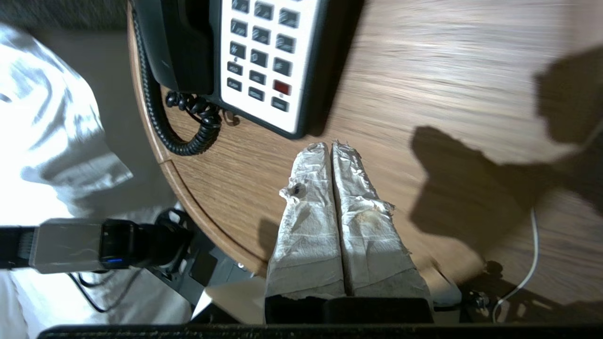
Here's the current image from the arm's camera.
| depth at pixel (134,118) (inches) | 25.6 |
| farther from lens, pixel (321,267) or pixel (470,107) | pixel (470,107) |
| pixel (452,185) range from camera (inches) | 7.2 |
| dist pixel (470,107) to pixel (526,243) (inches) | 3.4 |
